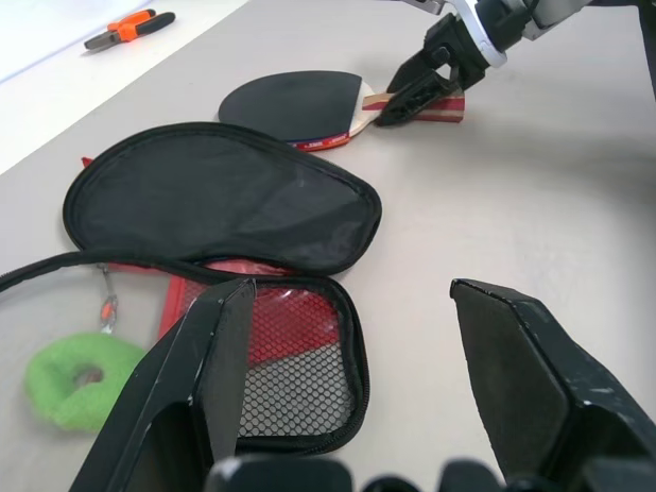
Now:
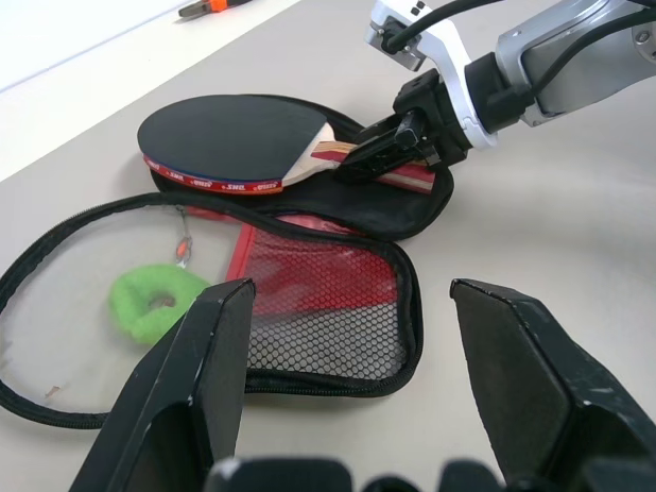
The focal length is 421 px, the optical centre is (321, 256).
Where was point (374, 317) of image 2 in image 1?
[318, 361]
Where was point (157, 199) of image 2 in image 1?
[73, 259]
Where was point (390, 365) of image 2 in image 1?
[339, 413]
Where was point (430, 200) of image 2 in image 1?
[363, 226]
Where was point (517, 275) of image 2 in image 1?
hidden
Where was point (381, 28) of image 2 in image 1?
moved
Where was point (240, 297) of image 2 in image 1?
on the gripper
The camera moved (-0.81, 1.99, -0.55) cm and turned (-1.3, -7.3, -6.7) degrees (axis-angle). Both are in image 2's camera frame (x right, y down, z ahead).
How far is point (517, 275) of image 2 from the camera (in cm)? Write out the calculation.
In image 1: hidden, so can't triangulate
Depth ~ 25.1 cm
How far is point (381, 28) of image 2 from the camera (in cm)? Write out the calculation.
In image 1: it moved, so can't triangulate
Depth ~ 25.6 cm
